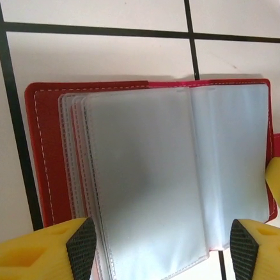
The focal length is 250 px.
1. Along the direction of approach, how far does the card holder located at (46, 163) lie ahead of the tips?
2.3 cm or so.
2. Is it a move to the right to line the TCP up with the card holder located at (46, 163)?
no
